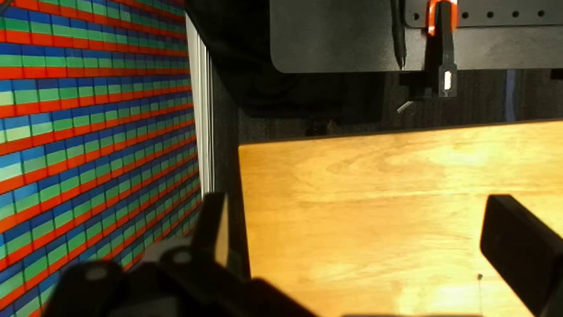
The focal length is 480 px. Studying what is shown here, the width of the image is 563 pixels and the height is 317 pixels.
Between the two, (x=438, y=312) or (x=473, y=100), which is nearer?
(x=438, y=312)

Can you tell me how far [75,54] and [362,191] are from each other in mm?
504

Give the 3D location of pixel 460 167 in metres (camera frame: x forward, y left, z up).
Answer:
(0.447, -0.165, -0.008)

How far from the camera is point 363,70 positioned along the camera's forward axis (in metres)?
0.542

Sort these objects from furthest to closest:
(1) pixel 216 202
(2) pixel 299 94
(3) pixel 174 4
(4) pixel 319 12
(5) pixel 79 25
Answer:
(2) pixel 299 94 → (3) pixel 174 4 → (5) pixel 79 25 → (4) pixel 319 12 → (1) pixel 216 202

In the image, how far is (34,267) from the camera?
62.3cm

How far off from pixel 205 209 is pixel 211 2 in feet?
3.519

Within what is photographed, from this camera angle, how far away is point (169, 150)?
1.057 m

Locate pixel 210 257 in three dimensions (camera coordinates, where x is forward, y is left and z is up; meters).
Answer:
(0.118, 0.018, -0.024)

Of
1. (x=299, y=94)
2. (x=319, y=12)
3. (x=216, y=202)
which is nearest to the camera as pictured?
(x=216, y=202)

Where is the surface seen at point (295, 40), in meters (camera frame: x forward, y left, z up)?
(0.538, -0.015, 0.134)

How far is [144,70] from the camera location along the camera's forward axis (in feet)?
3.082

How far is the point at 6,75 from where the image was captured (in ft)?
1.886

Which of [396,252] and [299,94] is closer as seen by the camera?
[396,252]

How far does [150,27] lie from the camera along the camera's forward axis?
968 mm

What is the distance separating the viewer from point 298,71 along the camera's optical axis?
54.9 centimetres

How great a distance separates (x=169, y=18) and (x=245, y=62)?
23.1 centimetres

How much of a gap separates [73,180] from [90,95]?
141 millimetres

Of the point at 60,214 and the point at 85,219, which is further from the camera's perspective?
the point at 85,219

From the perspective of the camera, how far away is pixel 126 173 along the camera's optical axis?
865 mm

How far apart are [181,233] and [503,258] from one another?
1028mm

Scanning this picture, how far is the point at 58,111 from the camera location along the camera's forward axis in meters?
0.675

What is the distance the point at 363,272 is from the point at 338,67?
0.227 m
